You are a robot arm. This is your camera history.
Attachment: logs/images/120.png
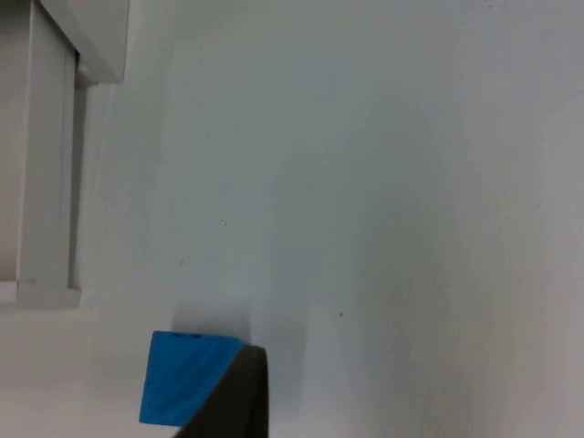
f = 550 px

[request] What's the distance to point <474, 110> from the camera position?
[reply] It's 39.3 centimeters away.
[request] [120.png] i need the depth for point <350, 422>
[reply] Maybe 33.6 centimeters.
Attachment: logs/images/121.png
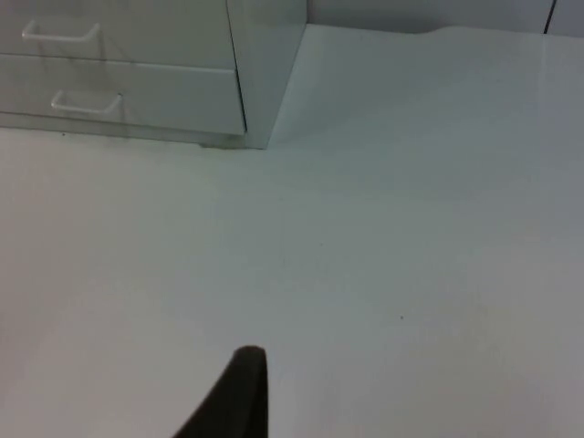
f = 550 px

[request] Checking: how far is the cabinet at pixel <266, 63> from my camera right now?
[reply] The camera is 55.4 centimeters from the cabinet at pixel <266, 63>.
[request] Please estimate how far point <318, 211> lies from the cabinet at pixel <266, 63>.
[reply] About 15.9 centimeters.
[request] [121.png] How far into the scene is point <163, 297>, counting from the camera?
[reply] The depth is 47.3 centimeters.
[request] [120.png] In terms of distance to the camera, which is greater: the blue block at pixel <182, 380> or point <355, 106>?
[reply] Point <355, 106> is further away.
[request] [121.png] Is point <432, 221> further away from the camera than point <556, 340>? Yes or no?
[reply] yes
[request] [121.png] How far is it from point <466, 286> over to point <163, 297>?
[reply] Around 25.3 centimeters.
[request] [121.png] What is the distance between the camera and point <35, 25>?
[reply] I'd say 50.8 centimeters.
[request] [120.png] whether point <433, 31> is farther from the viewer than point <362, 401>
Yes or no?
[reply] yes
